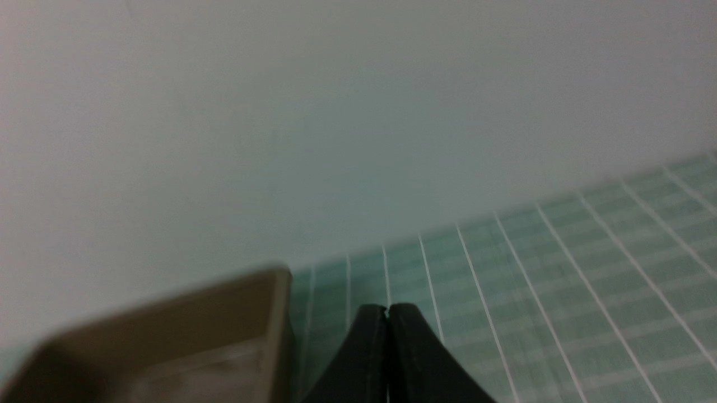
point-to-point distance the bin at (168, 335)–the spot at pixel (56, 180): 22.0 centimeters
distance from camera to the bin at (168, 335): 57.9 centimeters
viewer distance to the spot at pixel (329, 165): 58.1 centimeters
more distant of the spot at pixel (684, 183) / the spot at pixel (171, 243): The spot at pixel (171, 243)
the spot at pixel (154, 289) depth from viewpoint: 69.6 centimeters
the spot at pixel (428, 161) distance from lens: 58.2 centimeters
